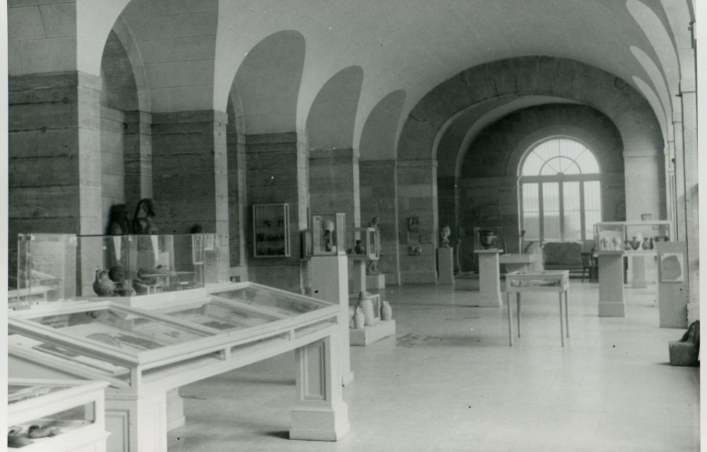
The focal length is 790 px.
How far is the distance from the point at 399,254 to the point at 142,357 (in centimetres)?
2012

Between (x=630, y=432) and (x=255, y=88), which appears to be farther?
(x=255, y=88)

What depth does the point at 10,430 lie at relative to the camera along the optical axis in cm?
323

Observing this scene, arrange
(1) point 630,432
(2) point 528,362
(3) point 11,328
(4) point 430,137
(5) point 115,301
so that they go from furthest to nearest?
1. (4) point 430,137
2. (2) point 528,362
3. (1) point 630,432
4. (5) point 115,301
5. (3) point 11,328

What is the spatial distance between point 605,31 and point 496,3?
252 cm

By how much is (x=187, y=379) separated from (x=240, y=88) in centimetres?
1295

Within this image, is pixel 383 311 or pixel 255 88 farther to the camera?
pixel 255 88

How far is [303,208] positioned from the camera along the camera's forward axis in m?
17.2

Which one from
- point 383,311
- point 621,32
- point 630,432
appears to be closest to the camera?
point 630,432

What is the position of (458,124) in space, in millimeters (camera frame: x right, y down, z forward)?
(3642, -3499, 27484)

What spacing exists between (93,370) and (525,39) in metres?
18.0

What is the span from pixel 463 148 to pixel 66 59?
2078cm

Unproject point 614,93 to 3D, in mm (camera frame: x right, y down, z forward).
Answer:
(7268, -3679, 22078)

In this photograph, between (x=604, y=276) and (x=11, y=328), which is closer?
(x=11, y=328)

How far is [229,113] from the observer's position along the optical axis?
16859 millimetres

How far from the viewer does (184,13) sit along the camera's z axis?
1221 centimetres

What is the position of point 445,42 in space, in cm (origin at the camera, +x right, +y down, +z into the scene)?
(222, -444, 1927)

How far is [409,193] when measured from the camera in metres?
23.9

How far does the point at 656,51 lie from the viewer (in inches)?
568

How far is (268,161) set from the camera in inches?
672

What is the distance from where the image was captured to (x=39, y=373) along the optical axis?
3.62 metres

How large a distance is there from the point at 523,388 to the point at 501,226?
21743 millimetres

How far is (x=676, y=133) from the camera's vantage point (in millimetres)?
14773
